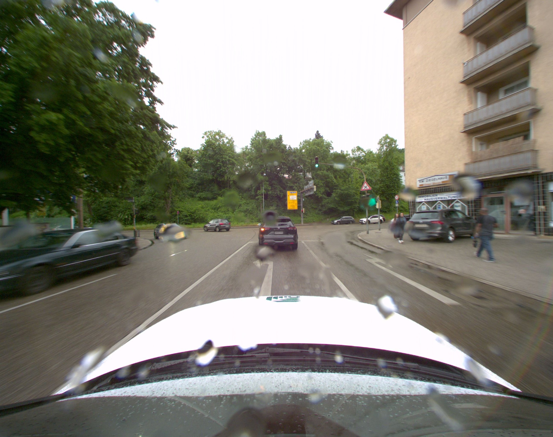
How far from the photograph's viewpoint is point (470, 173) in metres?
11.8

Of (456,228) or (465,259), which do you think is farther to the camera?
(456,228)

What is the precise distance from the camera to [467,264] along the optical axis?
242 inches

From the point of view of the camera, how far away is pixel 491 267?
225 inches

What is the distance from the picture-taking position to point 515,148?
10.1 m

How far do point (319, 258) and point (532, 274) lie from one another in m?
5.31

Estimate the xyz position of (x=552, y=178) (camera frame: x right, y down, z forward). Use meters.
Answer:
(12.35, -1.73, 9.40)

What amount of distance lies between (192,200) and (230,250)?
148 feet

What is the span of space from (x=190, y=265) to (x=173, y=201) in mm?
38119

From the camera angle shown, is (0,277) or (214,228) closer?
(0,277)

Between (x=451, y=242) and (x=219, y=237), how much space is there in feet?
53.2

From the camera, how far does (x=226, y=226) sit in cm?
2640

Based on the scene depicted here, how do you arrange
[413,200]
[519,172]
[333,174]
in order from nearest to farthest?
1. [519,172]
2. [413,200]
3. [333,174]

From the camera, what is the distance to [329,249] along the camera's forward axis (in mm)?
9718

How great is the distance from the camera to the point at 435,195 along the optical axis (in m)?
14.4

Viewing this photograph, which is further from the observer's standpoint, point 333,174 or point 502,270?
point 333,174

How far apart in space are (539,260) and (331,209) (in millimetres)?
43400

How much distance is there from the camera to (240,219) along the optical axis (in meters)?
42.2

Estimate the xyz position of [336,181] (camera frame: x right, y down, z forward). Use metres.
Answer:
(13.80, -8.60, 50.79)

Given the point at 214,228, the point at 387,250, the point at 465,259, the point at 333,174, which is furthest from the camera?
the point at 333,174

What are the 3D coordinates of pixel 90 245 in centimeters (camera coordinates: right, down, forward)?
(-563, 84, 613)

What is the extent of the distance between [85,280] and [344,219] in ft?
122

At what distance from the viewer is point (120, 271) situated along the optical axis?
6834 mm
